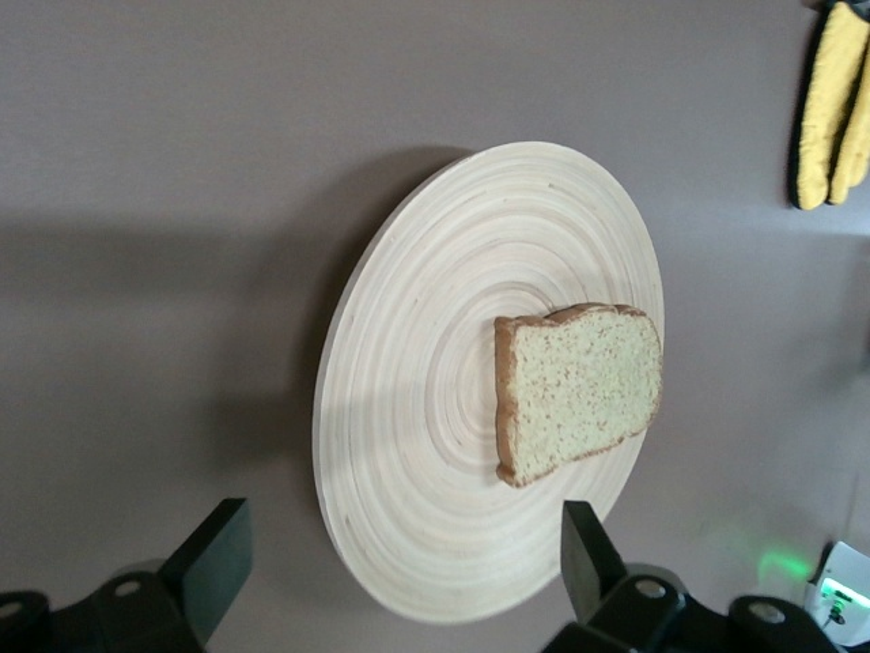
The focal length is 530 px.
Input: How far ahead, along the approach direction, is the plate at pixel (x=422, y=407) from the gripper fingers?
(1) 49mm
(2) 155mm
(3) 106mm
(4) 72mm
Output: 2
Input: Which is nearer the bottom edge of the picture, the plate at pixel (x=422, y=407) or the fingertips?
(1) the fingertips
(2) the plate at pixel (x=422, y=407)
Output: 1
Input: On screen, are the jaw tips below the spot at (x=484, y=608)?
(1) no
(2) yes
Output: 1
